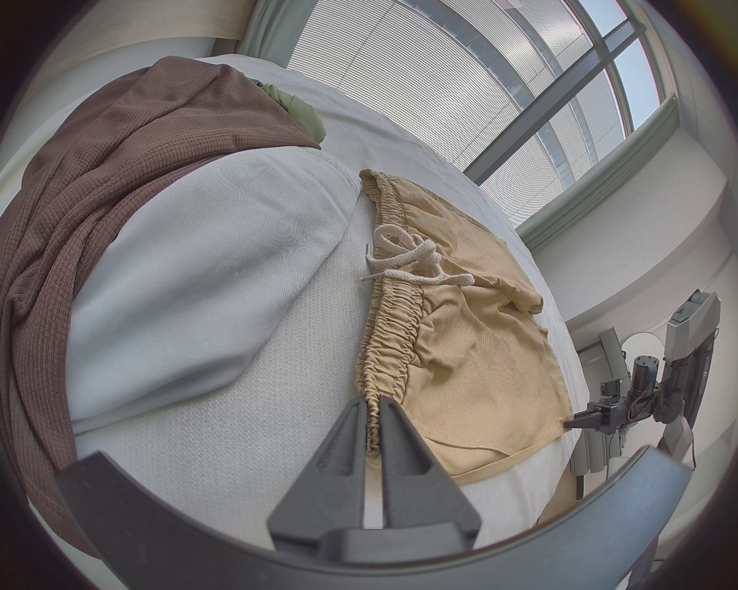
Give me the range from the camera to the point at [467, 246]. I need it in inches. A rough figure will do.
That's 12 in.
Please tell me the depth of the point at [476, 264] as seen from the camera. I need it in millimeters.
Looks like 273 mm.
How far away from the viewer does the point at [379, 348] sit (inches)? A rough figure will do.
Somewhere near 4 in.
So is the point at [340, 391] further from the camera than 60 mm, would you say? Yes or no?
Yes.
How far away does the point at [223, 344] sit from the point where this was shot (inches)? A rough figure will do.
3 in, roughly.
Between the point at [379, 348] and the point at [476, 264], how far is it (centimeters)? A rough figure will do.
Around 24 cm.
